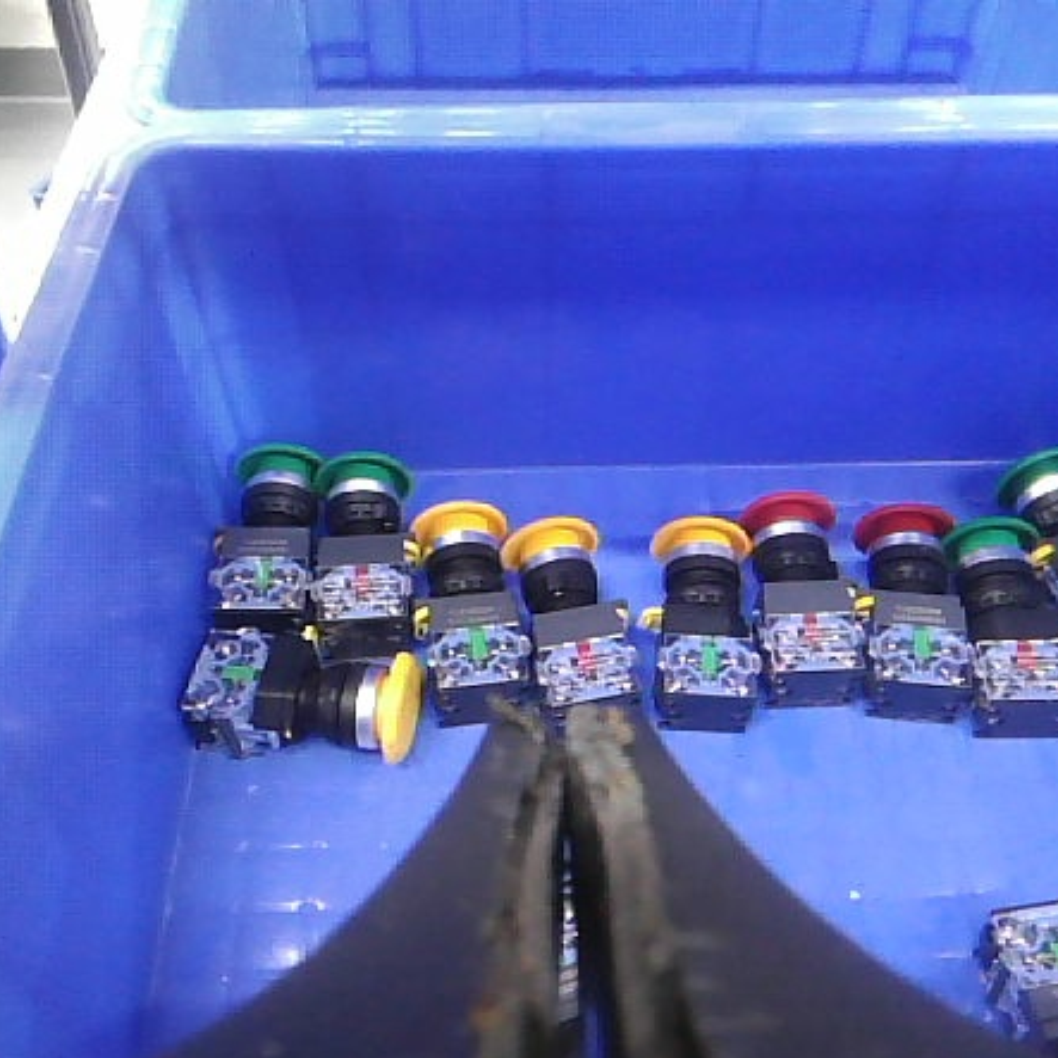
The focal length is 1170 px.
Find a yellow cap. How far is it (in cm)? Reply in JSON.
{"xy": [397, 715], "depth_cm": 39.4}
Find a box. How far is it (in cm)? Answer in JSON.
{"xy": [359, 53], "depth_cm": 64.9}
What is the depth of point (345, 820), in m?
0.396
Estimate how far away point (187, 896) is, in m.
0.378
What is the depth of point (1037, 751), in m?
0.422
